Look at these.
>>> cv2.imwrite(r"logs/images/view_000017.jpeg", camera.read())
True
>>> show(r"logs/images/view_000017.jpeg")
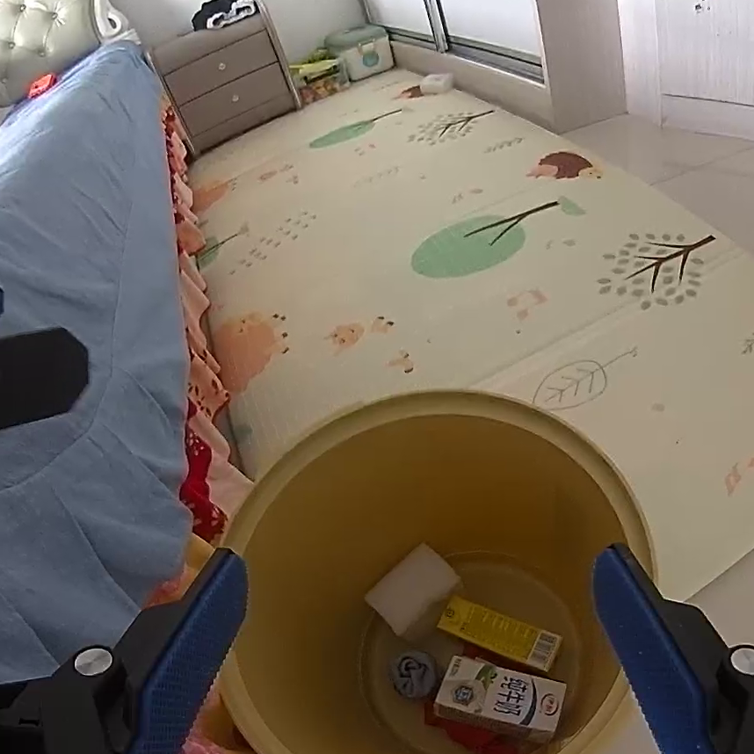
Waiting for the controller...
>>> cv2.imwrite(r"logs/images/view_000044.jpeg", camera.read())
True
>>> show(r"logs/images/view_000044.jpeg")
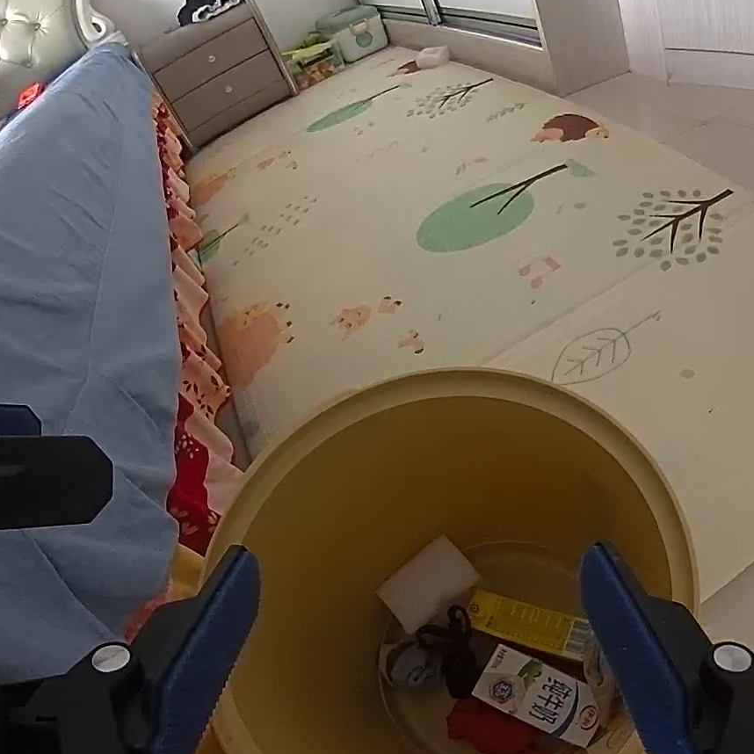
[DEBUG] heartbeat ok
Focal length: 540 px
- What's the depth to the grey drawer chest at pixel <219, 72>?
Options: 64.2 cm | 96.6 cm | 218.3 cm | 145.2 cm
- 145.2 cm
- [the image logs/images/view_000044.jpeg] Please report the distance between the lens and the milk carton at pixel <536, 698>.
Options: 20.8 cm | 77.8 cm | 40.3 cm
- 40.3 cm
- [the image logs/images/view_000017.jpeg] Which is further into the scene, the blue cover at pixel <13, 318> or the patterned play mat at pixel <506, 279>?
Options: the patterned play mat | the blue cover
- the patterned play mat
